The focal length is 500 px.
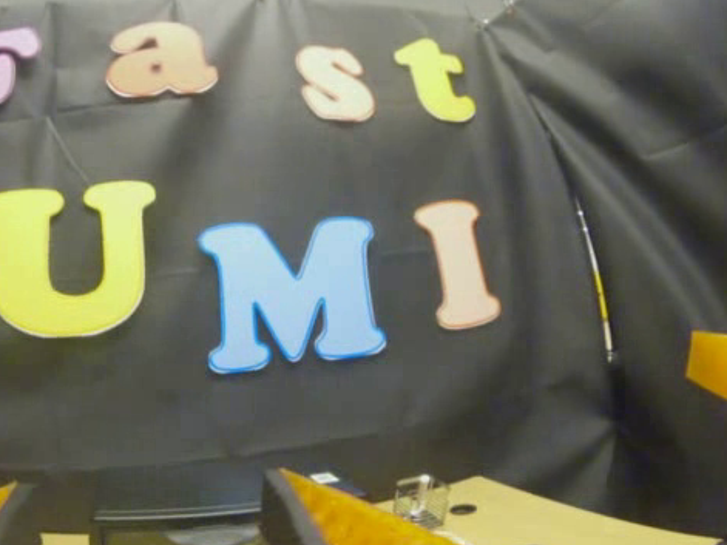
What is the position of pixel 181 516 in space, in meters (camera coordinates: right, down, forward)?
(-0.189, 0.342, 0.511)

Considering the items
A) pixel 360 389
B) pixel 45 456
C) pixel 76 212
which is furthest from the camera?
pixel 360 389

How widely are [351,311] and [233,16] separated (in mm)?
968

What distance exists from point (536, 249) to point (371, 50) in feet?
2.497

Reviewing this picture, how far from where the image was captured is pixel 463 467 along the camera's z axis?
3.655 feet

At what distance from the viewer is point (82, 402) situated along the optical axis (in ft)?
2.628

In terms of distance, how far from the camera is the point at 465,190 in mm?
1275

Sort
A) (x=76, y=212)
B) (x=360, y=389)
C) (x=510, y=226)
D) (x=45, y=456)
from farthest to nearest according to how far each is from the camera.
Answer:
(x=510, y=226) > (x=360, y=389) > (x=76, y=212) > (x=45, y=456)

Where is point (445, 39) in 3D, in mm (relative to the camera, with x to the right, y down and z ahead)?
(351, -825, 1475)

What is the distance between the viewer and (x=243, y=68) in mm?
1145

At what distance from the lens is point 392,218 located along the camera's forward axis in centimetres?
115.8

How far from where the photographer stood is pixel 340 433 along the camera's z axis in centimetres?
99.5

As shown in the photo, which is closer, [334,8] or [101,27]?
[101,27]

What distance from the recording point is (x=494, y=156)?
1362 mm

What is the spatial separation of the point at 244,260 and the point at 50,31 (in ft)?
2.992

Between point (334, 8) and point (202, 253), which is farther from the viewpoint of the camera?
point (334, 8)

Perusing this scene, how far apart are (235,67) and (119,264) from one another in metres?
0.661

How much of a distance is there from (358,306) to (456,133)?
0.637 meters

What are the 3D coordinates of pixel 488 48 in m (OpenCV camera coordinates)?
(0.496, -0.786, 1.472)

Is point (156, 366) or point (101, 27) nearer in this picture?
point (156, 366)

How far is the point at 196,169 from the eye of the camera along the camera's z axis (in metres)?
1.006

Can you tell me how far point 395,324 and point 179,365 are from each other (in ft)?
1.557

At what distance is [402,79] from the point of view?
132.7cm
